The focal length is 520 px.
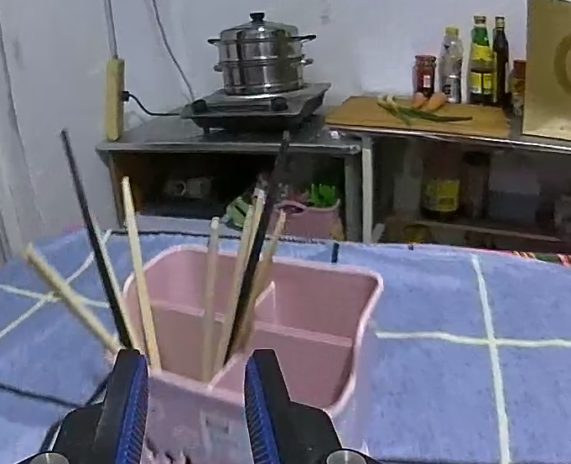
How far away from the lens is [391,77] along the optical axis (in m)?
1.540

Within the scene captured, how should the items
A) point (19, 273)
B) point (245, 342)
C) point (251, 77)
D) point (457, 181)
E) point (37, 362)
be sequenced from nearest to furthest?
point (245, 342)
point (37, 362)
point (19, 273)
point (251, 77)
point (457, 181)

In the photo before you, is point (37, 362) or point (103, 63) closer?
point (37, 362)

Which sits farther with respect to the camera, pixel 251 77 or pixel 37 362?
pixel 251 77

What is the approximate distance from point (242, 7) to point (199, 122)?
54.1 centimetres

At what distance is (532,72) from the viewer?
1018mm

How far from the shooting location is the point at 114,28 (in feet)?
4.526

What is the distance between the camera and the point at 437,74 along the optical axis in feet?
4.812

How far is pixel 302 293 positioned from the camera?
32.3 cm

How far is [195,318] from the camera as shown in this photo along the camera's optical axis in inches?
11.94

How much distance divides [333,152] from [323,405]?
0.947m

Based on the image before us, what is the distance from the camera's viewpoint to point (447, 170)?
4.794 feet

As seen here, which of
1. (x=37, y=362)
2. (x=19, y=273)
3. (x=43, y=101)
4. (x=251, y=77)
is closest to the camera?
(x=37, y=362)

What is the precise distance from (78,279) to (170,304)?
13.01 inches

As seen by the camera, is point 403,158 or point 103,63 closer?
point 103,63

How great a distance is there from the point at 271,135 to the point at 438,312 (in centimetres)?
86.1

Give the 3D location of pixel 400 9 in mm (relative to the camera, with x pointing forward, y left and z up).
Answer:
(1448, -371, 668)

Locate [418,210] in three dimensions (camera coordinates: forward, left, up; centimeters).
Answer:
(153.1, -40.6, 6.5)

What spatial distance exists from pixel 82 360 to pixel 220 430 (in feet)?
0.781

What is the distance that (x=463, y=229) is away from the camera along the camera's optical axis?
1533mm

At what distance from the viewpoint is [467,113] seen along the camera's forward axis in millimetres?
1241

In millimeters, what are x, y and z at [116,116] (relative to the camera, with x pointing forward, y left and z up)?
(1387, 474, 333)

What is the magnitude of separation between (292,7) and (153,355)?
1478mm
